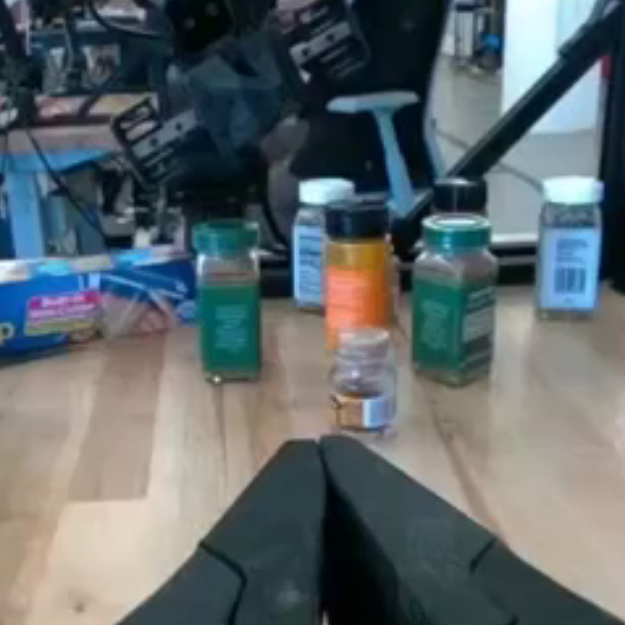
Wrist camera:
**Question:** If the robot shifts sideways to the camera's right, does it go toward or away from the green-capped jar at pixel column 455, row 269? Return JSON.
**Answer:** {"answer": "toward"}

**Question:** If this photo were printed on clear film and viewed from the back, would the orange-filled bottle at pixel column 355, row 216 be on the left or right of the green-capped jar? Return JSON.
**Answer:** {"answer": "right"}

**Question:** Say the blue box at pixel column 53, row 303 is blown leftward. Does it drift toward the edge or the middle of the image? Return JSON.
**Answer:** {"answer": "the edge"}

